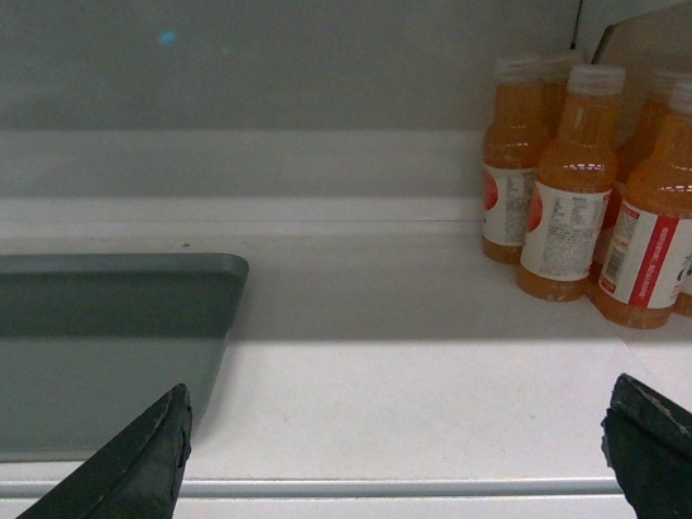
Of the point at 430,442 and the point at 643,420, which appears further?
the point at 430,442

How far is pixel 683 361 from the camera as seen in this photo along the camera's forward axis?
0.40m

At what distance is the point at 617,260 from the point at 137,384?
395 millimetres

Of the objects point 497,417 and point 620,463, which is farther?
point 497,417

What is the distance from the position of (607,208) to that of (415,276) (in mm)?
185

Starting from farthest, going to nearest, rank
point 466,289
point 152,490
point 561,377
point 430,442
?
point 466,289 > point 561,377 > point 430,442 > point 152,490

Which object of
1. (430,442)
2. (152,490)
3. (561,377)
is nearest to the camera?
(152,490)

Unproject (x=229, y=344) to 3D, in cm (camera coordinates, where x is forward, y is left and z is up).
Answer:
(40.7, 9.4, -6.9)

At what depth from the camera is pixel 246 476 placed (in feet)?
0.96

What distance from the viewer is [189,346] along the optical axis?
15.66 inches

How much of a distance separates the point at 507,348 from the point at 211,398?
9.17 inches

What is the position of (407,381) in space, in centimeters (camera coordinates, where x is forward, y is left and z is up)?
(36.9, -4.5, -9.0)

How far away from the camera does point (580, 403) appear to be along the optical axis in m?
0.35

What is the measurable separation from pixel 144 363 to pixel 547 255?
348 mm

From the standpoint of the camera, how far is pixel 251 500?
28.2 cm

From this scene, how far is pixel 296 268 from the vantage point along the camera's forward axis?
1.712 ft

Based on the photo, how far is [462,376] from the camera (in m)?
0.37

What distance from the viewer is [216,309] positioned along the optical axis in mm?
445

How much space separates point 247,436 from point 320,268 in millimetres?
229

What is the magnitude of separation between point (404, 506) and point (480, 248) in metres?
0.34

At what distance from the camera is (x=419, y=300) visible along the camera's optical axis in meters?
0.47

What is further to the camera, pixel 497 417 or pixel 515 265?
pixel 515 265

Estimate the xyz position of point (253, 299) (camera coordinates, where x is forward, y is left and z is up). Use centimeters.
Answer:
(47.1, 8.6, -3.7)
